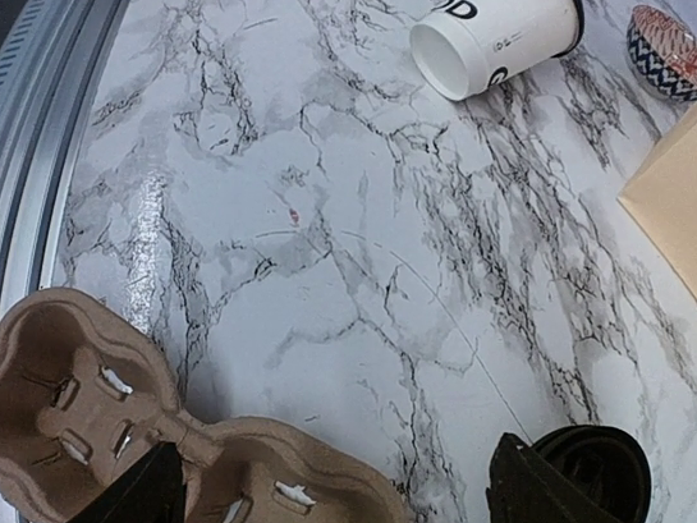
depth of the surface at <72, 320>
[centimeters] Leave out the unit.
17.8
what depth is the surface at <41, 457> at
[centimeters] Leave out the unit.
16.5
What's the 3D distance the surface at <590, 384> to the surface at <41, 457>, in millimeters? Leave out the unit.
305
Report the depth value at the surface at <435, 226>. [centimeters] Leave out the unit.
26.0
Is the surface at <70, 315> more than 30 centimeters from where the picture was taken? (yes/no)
No.
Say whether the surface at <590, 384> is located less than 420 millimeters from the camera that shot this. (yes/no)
Yes.
